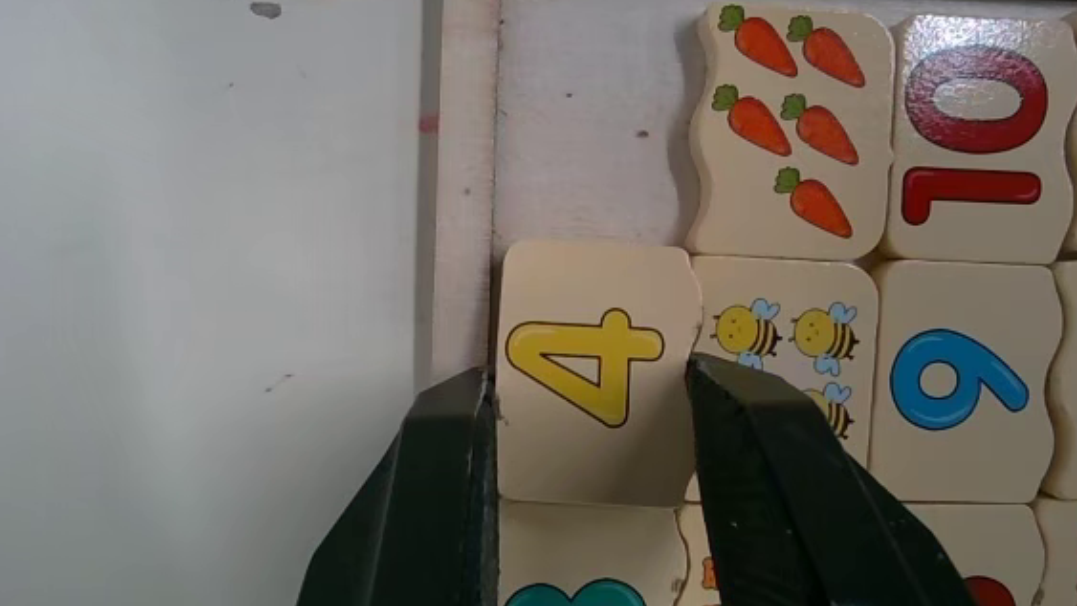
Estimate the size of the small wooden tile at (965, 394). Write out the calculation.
Real span ≈ 3.5 cm
Edges: (962, 500), (969, 263)
Span in pixels = √((969 - 962)² + (500 - 263)²) = 237 px
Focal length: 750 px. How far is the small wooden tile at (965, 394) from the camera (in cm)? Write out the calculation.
Distance from the camera = focal length · real span / span in pixels = 750 · 3.5 / 237 = 11.1 cm
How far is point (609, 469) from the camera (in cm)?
10.5
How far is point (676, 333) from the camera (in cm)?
10.5
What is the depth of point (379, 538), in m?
0.07
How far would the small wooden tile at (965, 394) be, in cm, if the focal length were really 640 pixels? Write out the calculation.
Distance from the camera = focal length · real span / span in pixels = 640 · 3.5 / 237 = 9.5 cm
